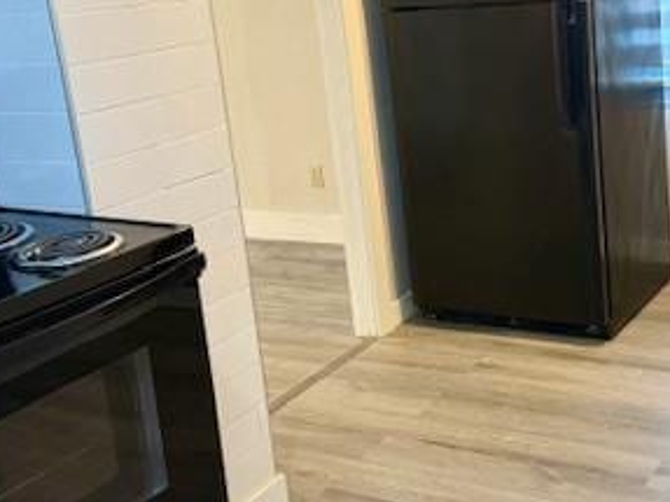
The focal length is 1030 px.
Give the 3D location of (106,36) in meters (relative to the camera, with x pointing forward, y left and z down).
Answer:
(2.01, 0.44, -0.42)

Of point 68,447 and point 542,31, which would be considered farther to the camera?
point 542,31

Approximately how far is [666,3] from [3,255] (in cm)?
280

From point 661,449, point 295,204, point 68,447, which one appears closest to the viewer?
point 68,447

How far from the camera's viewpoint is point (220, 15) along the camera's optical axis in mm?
4856

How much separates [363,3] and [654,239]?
4.40 feet

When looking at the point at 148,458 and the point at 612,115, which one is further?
the point at 612,115

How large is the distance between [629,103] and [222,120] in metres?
1.65

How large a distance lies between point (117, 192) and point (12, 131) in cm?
24

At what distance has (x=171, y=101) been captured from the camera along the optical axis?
2159 millimetres

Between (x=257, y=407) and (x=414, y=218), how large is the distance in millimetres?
1276

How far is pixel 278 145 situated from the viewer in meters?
4.95

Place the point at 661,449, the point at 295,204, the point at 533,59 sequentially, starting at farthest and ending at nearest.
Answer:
the point at 295,204 → the point at 533,59 → the point at 661,449

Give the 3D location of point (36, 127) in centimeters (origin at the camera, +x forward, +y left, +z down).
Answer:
(203, 57, -24)

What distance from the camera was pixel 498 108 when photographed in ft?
10.7

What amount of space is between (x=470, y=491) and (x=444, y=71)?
1.39 metres

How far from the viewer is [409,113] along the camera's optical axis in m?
3.45

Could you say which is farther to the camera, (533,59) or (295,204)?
(295,204)

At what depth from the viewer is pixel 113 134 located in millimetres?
2047

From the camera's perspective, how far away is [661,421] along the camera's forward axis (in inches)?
110

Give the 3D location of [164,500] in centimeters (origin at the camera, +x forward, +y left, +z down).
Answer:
(186, 29, 43)

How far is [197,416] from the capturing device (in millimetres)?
1895

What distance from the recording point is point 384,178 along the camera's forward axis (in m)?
3.63
